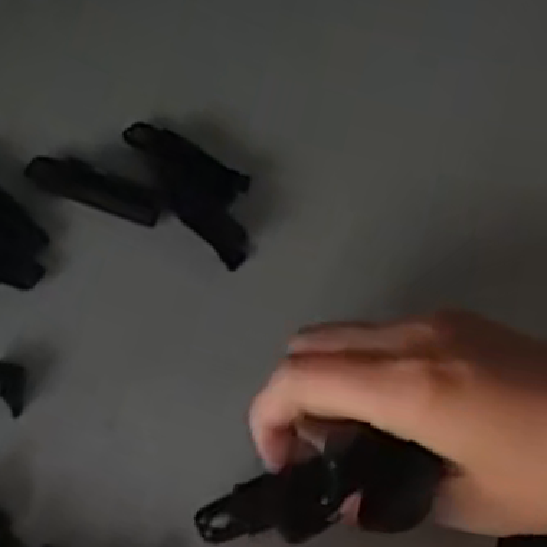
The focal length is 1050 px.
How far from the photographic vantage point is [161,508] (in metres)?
0.361

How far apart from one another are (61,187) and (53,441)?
0.125 meters

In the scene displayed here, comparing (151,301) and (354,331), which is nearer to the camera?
(354,331)

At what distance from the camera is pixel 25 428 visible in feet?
1.244

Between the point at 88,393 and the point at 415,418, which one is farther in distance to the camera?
the point at 88,393

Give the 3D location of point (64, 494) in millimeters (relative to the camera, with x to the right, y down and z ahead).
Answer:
(-70, 74, 364)

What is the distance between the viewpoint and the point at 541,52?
1.278 meters

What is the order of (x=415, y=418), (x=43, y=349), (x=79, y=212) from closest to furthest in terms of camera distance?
(x=415, y=418) < (x=43, y=349) < (x=79, y=212)

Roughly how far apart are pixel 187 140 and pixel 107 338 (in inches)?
4.29

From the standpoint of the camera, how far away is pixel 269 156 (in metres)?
0.471

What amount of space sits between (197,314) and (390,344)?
0.338 feet

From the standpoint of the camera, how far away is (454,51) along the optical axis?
1.248 m

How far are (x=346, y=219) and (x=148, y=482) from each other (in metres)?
0.141

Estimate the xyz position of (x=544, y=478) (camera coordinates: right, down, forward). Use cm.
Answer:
(8.2, 6.2, 32.3)

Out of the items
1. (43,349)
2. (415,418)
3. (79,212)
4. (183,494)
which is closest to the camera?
(415,418)

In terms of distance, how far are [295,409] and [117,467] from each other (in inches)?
2.96

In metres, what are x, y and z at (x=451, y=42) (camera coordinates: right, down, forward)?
(0.213, -0.277, 1.241)

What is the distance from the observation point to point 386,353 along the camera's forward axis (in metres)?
0.336

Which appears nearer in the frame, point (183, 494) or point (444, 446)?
point (444, 446)

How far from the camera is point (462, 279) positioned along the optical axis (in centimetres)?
42.9

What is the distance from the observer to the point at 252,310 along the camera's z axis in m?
0.419

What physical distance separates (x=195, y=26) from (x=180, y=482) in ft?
1.300

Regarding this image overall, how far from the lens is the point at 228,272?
43.1 centimetres
